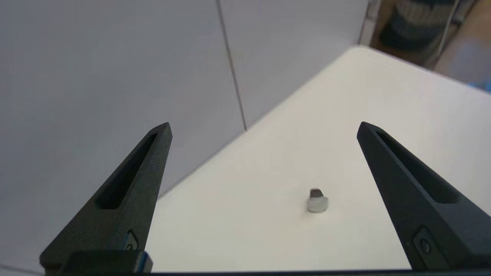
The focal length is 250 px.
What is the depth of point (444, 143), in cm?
44.4
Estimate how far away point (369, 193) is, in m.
0.408
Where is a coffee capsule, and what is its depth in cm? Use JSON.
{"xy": [317, 200], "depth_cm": 38.2}
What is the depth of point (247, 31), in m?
0.383
